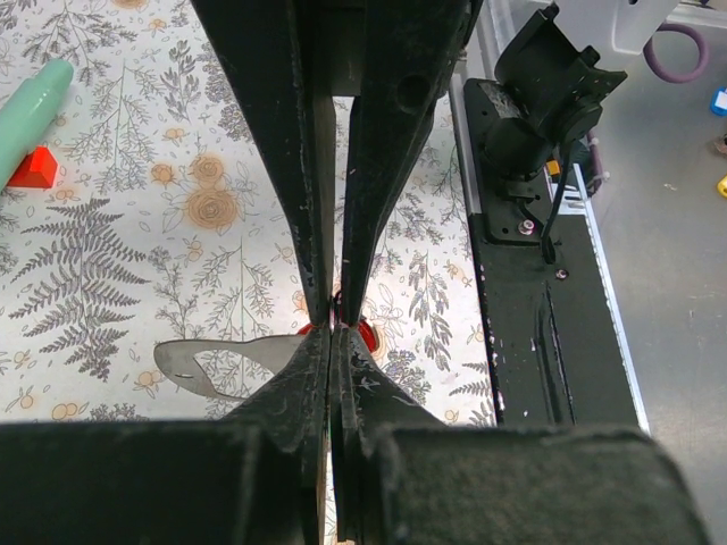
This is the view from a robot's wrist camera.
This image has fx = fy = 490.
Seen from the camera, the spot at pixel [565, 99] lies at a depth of 0.371 metres.
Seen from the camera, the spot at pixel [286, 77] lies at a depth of 0.106 metres.
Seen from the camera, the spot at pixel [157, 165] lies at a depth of 0.429 metres.
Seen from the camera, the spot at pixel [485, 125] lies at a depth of 0.507 metres.
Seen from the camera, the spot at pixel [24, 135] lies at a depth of 0.385 metres.
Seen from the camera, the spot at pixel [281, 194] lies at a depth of 0.126 metres.
